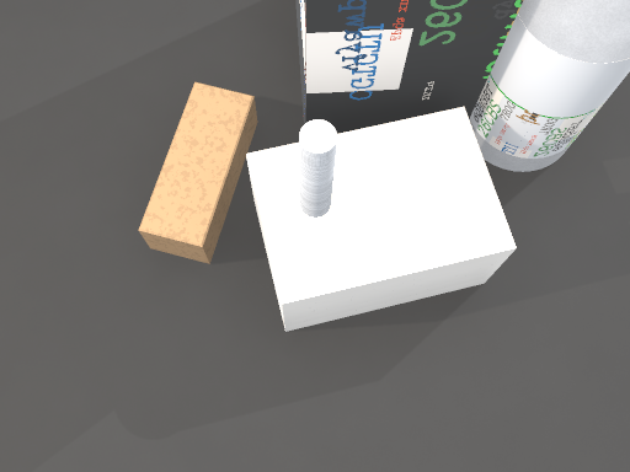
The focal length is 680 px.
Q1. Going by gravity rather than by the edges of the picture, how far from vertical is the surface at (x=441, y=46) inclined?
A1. 0°

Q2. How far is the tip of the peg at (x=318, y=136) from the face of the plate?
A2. 5.7 cm

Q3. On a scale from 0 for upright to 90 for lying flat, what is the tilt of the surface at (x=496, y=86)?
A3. 0°

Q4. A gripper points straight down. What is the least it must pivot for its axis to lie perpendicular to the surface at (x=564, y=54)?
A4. 89°

